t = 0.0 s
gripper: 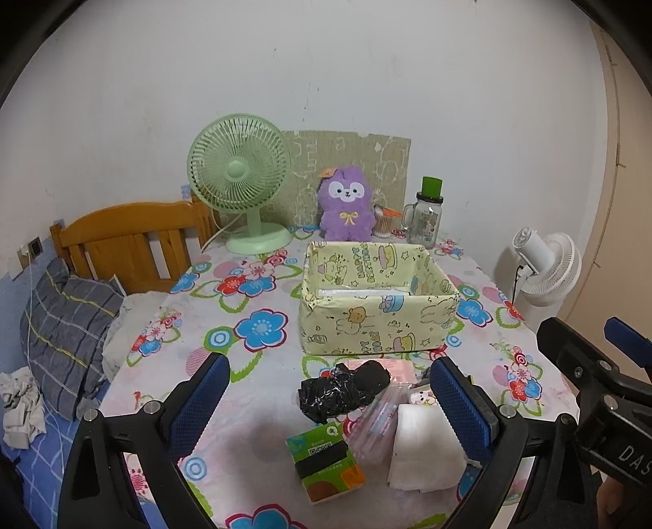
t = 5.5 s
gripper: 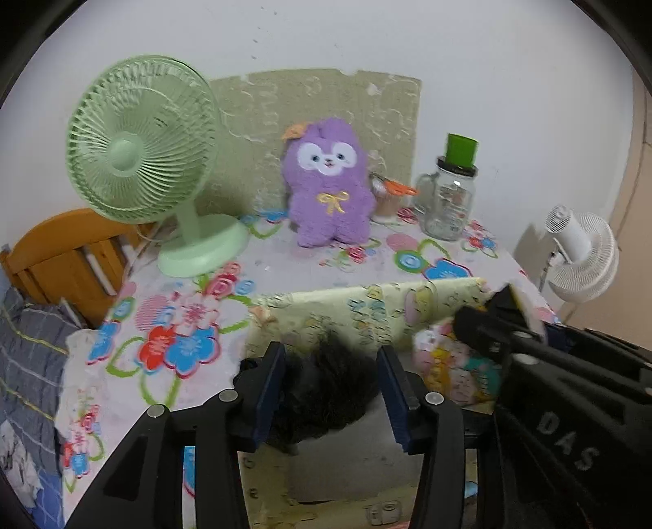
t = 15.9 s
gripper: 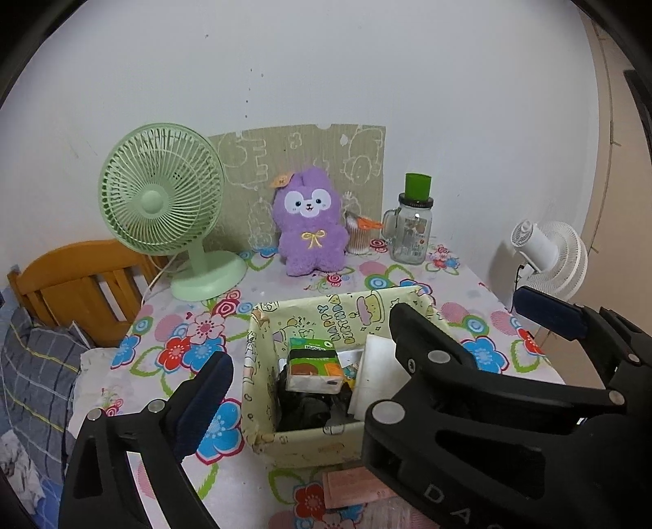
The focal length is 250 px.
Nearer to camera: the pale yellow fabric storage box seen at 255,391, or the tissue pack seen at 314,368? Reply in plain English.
Checking the pale yellow fabric storage box seen at 255,391 against the tissue pack seen at 314,368, the one with less depth is the pale yellow fabric storage box.
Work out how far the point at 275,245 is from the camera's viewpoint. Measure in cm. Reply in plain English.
From the lens, the point at 275,245 is about 59.6 centimetres away.
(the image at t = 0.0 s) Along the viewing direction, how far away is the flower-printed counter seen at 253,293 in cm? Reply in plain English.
In camera coordinates, the flower-printed counter seen at 253,293 has a depth of 44.5 centimetres.
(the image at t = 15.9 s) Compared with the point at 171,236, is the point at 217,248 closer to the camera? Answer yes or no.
no
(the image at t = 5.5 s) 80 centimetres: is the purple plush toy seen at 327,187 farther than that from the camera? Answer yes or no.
no
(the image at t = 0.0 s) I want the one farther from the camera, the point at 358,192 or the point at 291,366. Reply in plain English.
Of the point at 358,192 and the point at 291,366, the camera is farther from the point at 358,192.
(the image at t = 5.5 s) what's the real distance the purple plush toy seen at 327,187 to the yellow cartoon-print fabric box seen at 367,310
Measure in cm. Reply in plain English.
The purple plush toy seen at 327,187 and the yellow cartoon-print fabric box seen at 367,310 sit about 23.0 centimetres from each other.
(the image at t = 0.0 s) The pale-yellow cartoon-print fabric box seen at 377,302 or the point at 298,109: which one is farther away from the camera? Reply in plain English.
Of the pale-yellow cartoon-print fabric box seen at 377,302 and the point at 298,109, the one farther from the camera is the point at 298,109.
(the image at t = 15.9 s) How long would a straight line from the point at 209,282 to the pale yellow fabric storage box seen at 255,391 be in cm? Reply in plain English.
The actual distance between the point at 209,282 and the pale yellow fabric storage box seen at 255,391 is close to 31.9 centimetres.
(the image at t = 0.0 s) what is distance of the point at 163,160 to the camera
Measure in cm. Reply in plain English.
Judging by eye, the point at 163,160 is 57.6 centimetres from the camera.
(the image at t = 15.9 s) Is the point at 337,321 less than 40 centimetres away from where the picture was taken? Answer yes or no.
yes
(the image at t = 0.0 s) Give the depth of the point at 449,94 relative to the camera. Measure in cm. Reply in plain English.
The distance between the lens and the point at 449,94 is 50.8 centimetres.
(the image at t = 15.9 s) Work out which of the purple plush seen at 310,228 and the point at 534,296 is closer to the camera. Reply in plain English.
Of the purple plush seen at 310,228 and the point at 534,296, the lower depth value goes to the point at 534,296.
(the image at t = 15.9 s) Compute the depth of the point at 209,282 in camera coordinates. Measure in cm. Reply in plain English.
The camera sees the point at 209,282 at a depth of 44.2 centimetres.
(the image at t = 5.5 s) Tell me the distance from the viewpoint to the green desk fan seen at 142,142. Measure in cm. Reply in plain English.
The camera's distance to the green desk fan seen at 142,142 comes out to 17.1 centimetres.
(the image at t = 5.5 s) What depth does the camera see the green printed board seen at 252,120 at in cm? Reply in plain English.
The z-distance from the camera to the green printed board seen at 252,120 is 36.3 centimetres.
